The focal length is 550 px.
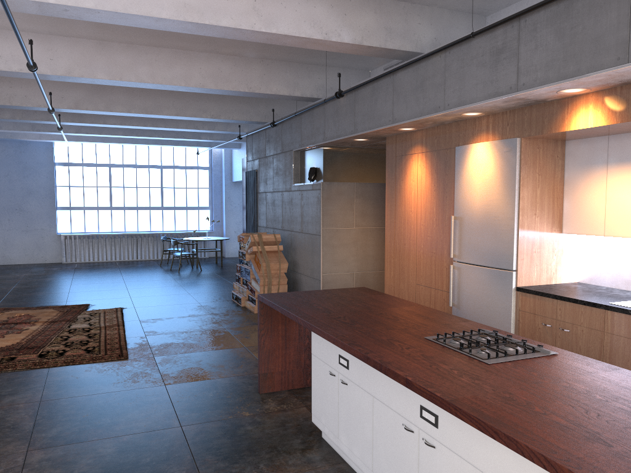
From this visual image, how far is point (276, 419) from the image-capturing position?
463 centimetres

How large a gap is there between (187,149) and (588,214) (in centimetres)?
1493

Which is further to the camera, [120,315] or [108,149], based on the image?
[108,149]

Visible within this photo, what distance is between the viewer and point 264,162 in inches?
429

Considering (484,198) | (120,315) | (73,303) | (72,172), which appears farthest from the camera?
(72,172)

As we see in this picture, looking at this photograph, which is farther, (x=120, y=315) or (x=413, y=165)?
(x=120, y=315)

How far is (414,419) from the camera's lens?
290 cm

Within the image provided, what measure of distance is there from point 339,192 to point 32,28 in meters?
4.53

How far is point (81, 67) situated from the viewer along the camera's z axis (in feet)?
23.6

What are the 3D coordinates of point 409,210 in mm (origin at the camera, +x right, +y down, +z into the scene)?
(890, -480, 6871)

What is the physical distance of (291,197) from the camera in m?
9.48

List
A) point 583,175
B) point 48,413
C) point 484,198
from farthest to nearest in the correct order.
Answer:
1. point 484,198
2. point 583,175
3. point 48,413

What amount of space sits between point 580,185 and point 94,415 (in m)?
4.84

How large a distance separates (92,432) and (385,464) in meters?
2.53

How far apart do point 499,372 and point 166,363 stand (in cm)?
444

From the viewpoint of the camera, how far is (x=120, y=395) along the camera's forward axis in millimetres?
5198

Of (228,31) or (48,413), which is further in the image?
(228,31)

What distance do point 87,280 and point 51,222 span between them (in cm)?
467

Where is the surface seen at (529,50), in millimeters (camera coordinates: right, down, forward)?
(1488, -1542, 4257)

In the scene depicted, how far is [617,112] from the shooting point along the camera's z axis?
13.5 feet

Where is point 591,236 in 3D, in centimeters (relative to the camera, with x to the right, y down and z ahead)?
(246, -12, 531)

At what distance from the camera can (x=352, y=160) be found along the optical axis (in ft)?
28.3

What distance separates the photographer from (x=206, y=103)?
34.9 feet
